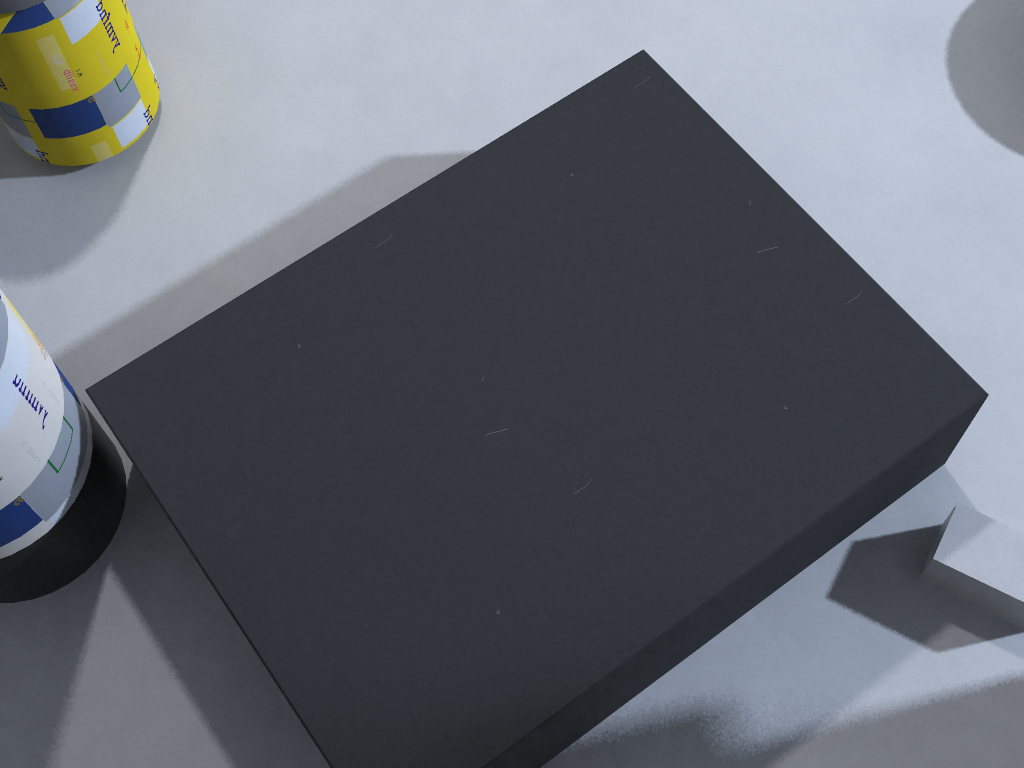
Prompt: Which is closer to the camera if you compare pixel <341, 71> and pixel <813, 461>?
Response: Of pixel <341, 71> and pixel <813, 461>, the one in front from the camera's view is pixel <813, 461>.

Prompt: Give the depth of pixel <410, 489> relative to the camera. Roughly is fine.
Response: Measured from the camera, pixel <410, 489> is 426 mm away.

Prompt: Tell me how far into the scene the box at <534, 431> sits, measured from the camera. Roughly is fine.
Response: The distance between the camera and the box at <534, 431> comes out to 434 mm.

